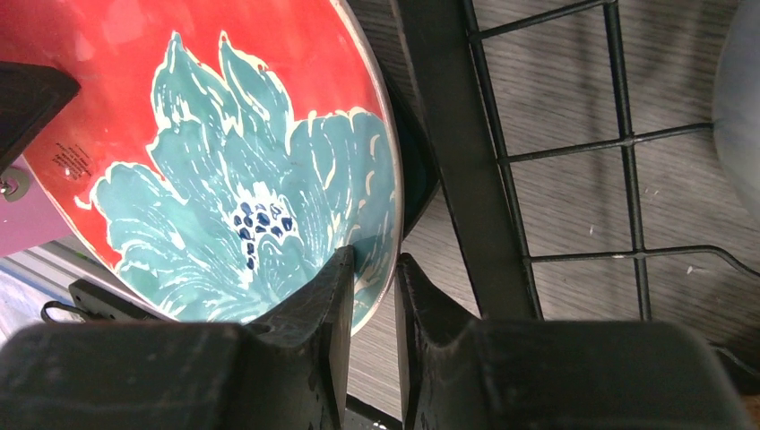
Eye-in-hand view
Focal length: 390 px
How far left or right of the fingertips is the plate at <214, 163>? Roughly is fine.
Left: 0.07 metres
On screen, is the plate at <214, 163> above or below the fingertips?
Above
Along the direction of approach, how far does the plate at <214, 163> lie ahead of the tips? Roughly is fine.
0.04 metres
